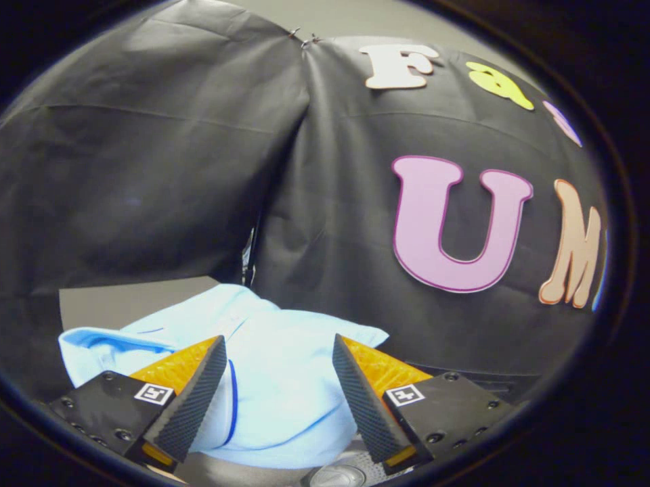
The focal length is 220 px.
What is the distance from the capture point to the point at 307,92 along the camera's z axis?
1.638 ft

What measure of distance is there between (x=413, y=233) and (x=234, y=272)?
43.4 centimetres

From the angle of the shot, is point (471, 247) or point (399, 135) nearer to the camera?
point (471, 247)

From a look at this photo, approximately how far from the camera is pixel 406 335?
39.5 centimetres

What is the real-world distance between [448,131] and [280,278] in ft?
1.83

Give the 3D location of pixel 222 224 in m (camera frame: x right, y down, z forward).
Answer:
(-0.212, -0.048, 0.426)

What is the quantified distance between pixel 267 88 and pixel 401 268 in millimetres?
571

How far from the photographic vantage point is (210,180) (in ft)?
1.19

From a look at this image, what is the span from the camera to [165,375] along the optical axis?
0.07m

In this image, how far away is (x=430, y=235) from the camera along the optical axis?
0.39 m

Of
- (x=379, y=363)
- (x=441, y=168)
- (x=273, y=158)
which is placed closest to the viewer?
(x=379, y=363)

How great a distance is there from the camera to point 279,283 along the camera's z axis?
1.788 ft

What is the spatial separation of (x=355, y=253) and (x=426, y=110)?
1.344 feet

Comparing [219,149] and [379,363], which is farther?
[219,149]

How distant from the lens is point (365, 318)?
43.9 centimetres

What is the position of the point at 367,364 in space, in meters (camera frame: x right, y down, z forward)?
(0.027, 0.077, 0.107)

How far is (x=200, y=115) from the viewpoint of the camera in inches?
12.21

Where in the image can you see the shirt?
[282,379]
